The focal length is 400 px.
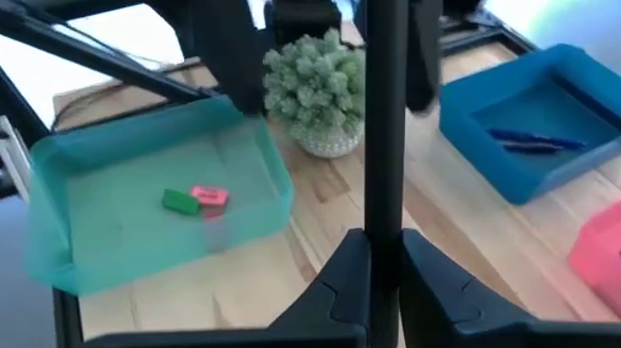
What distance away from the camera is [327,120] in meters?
0.451

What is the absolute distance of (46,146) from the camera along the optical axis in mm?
482

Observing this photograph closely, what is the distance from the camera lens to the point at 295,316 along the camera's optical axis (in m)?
0.062

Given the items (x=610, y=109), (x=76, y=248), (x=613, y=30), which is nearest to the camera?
(x=76, y=248)

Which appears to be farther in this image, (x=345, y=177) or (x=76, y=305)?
(x=345, y=177)

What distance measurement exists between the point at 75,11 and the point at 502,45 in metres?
0.766

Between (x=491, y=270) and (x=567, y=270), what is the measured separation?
0.085 meters

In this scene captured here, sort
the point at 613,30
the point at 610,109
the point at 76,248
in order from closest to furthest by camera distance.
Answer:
the point at 76,248, the point at 610,109, the point at 613,30

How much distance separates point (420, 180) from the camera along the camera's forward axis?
0.499m

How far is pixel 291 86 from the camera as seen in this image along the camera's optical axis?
450 millimetres

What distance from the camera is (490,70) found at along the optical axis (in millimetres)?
541

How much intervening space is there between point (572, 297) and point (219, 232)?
37.5 cm

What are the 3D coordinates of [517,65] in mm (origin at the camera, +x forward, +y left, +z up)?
(562, -306, 161)

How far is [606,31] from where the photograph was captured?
2313mm

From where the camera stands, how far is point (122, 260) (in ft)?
1.315

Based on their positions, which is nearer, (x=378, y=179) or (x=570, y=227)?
(x=378, y=179)

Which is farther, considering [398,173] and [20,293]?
[20,293]

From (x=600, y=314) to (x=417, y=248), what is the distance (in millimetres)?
412

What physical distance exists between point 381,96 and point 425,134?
0.488 m

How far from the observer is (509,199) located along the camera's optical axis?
46.8 cm

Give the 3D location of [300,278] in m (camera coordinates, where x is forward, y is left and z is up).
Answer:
(0.421, 0.010, -0.111)

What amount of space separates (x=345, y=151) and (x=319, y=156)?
0.034 m

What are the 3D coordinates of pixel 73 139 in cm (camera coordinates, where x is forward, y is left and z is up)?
(49.4, 27.8, 4.1)
